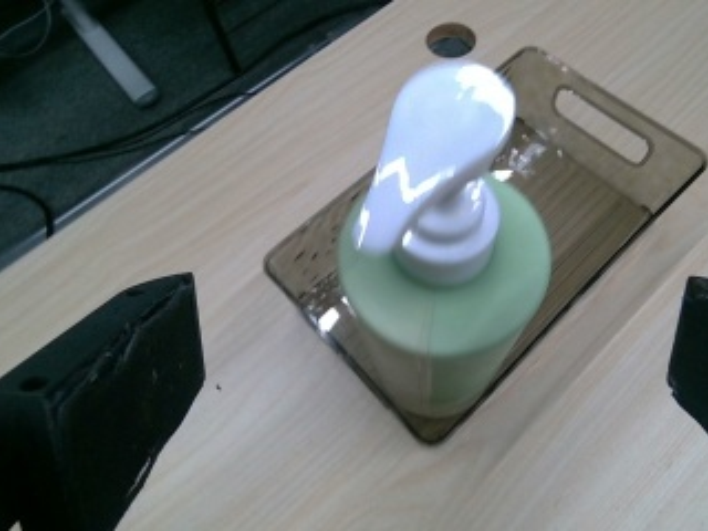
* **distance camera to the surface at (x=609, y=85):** 42 centimetres
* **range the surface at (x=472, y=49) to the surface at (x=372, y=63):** 10 centimetres
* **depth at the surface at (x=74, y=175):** 123 centimetres
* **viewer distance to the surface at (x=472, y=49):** 46 centimetres
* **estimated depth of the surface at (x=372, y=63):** 47 centimetres
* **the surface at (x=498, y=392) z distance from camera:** 33 centimetres
